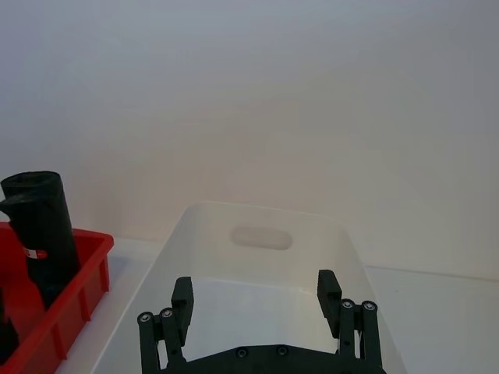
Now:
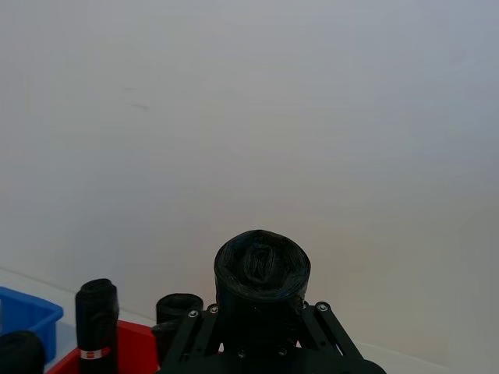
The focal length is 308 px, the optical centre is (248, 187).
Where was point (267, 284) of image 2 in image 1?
on the gripper
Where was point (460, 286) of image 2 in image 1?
[316, 145]
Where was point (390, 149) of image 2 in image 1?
[247, 11]
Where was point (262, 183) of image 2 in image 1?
[124, 59]
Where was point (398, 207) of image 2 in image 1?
[260, 74]
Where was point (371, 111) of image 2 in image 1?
out of view
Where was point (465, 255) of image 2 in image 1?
[319, 115]
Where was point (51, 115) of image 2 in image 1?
out of view
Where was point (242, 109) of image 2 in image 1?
out of view
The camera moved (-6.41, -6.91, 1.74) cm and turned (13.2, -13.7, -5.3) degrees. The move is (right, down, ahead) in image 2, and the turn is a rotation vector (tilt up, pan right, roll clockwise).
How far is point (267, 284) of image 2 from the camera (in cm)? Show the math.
Same point in image 1: it moves with the camera, so can't triangulate
Estimated depth ≈ 12.2 cm
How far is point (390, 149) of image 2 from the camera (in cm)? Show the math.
Same point in image 1: (247, 11)
Lens distortion: small
Corrected for the turn = (247, 11) rotated by (-13.2, 13.7, 5.3) degrees = (331, 96)
Shift in x = 331 − 390 = -59 px
Pixels from centre = 331 − 248 = 83 px
Depth = (focal length × move right − pixels from centre × move ahead) ÷ shift = (308 × (-6.41) − 83 × 1.74) ÷ (-59) = (-1974.28 − 144.42) ÷ (-59) = -2118.7 ÷ (-59) = 35.9 cm
